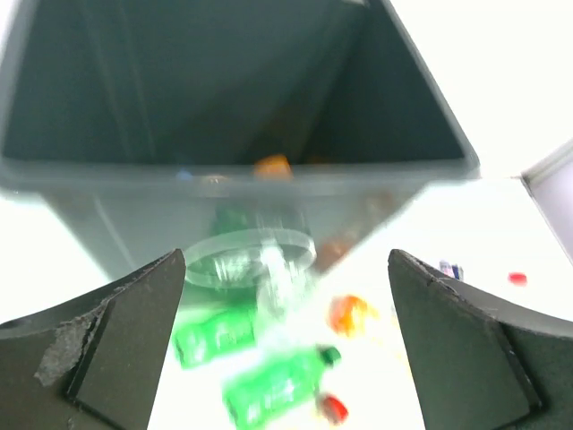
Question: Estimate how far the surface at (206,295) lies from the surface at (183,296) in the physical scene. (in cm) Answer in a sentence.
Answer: The 3D distance between the surface at (183,296) and the surface at (206,295) comes to 2.7 cm.

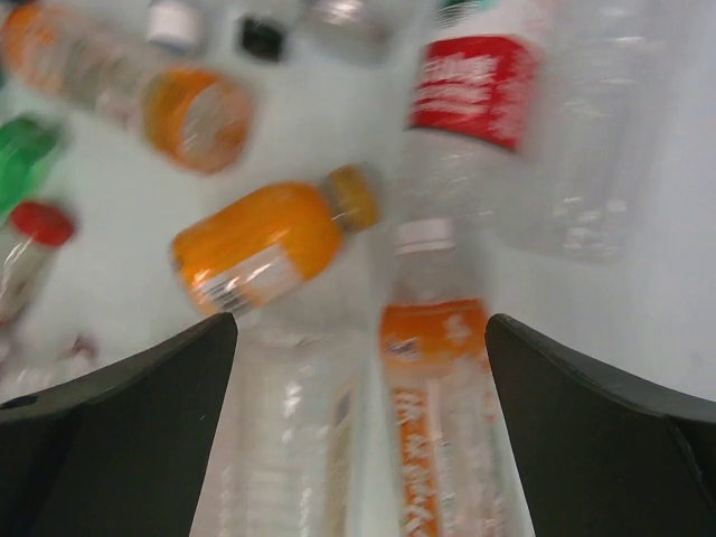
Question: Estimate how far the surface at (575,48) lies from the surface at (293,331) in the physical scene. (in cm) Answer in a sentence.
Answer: The 3D distance between the surface at (293,331) and the surface at (575,48) comes to 24.8 cm.

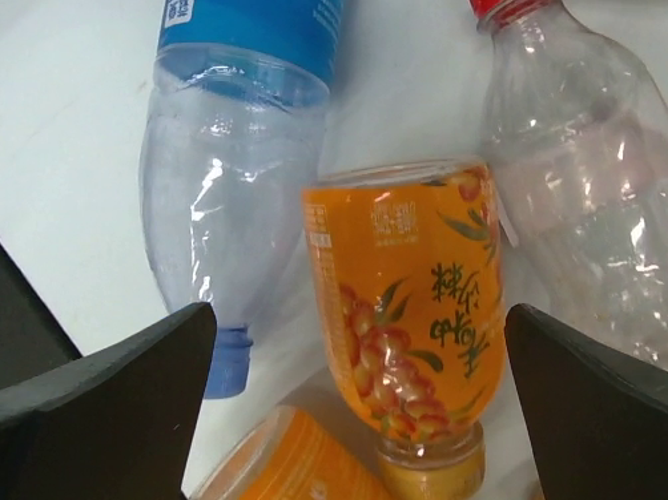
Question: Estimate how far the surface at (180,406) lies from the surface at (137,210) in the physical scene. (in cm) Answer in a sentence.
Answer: The 3D distance between the surface at (137,210) and the surface at (180,406) comes to 13.5 cm.

